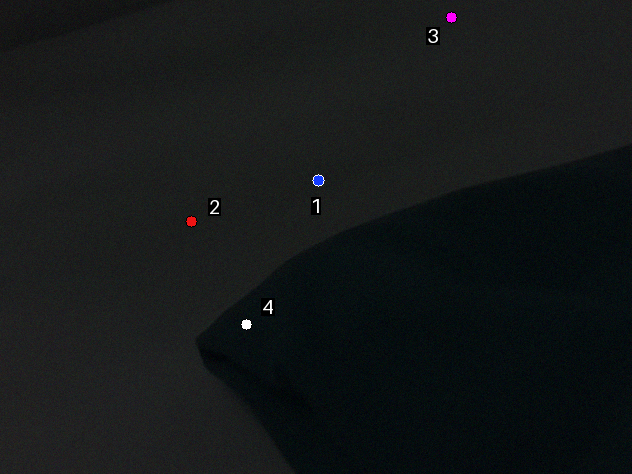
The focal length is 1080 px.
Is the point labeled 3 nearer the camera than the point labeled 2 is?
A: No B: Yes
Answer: A
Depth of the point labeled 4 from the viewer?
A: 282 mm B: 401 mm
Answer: B
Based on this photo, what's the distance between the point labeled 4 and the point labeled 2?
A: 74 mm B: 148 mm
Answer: B
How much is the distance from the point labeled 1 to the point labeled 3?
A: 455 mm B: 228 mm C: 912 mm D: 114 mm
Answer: B
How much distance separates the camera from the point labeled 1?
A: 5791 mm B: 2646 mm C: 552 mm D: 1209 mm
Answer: C
